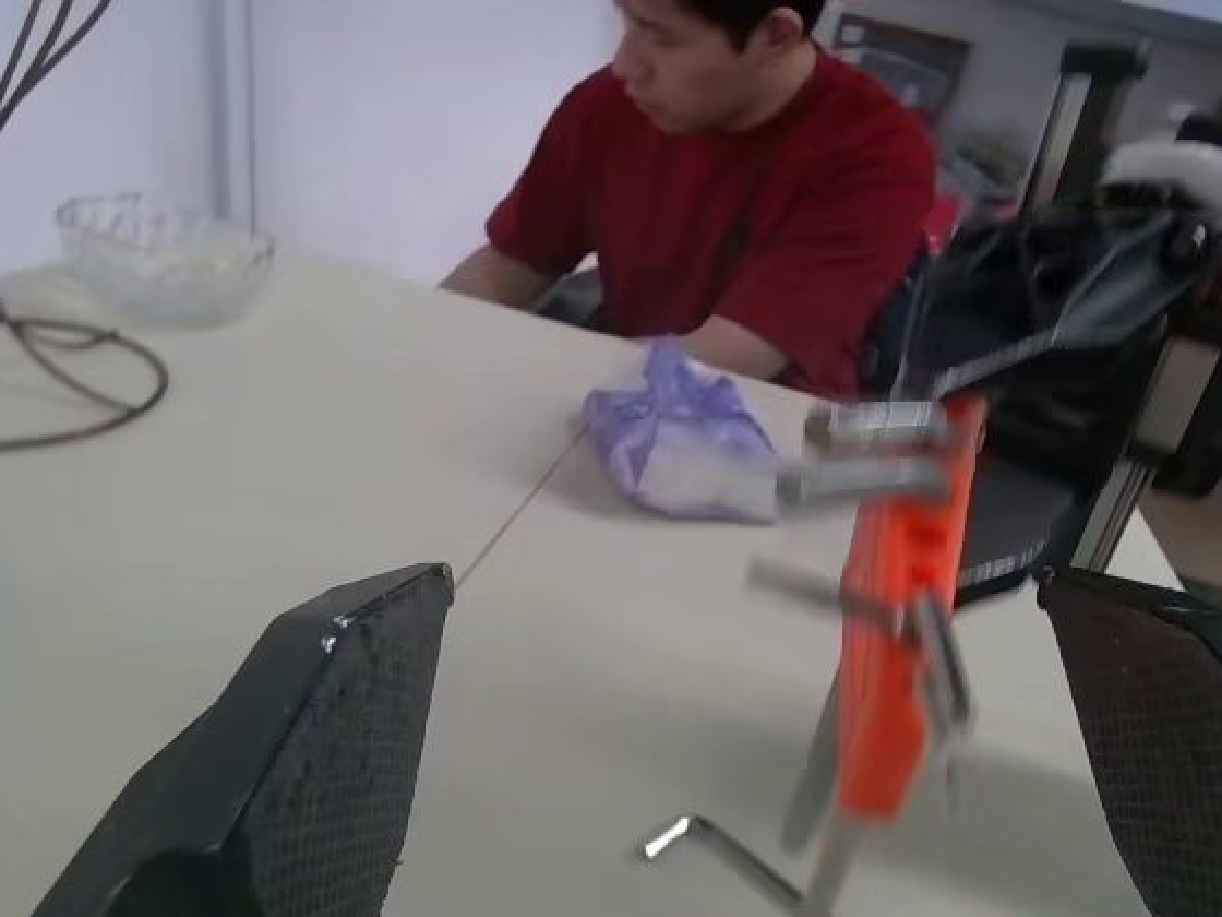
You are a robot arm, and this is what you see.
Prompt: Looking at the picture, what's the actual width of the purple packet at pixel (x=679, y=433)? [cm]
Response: 11.1 centimeters

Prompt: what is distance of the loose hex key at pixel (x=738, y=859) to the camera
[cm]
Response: 27.9 centimeters

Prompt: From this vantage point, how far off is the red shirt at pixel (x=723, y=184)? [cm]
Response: 85.1 centimeters

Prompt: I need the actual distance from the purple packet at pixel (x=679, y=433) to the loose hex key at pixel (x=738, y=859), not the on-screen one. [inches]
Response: 9.1 inches

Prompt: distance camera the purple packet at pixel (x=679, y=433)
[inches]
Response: 17.6 inches

